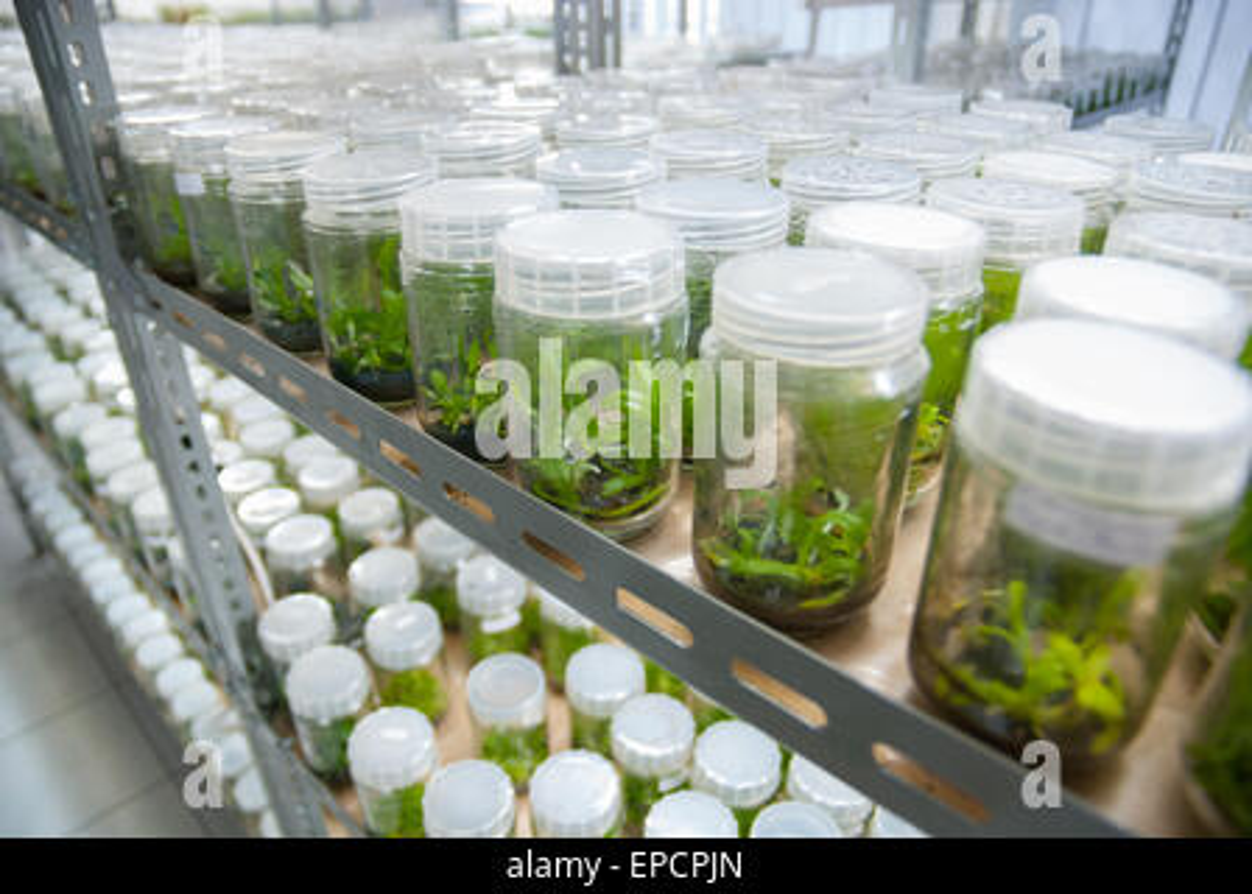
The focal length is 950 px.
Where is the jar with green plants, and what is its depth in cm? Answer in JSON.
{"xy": [361, 266], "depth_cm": 46.6}
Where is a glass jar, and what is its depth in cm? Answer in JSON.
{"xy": [825, 428], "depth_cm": 31.5}
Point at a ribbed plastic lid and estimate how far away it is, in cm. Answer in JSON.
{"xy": [820, 305], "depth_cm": 29.0}
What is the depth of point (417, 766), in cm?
61.3
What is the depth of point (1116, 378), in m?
0.24
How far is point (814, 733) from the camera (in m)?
0.29
